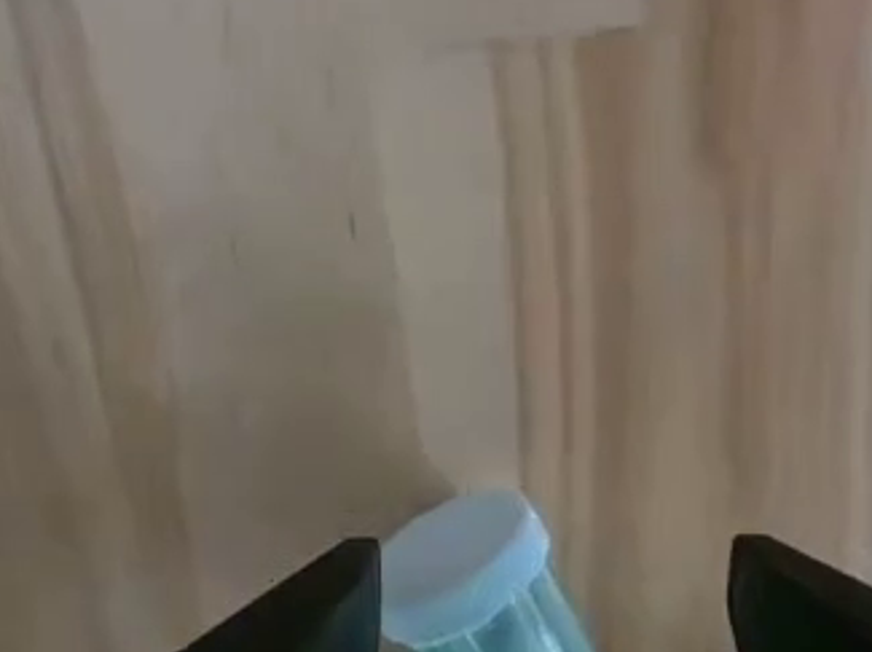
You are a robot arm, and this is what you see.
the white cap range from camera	12 cm
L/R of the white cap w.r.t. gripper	left
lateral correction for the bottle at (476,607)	left
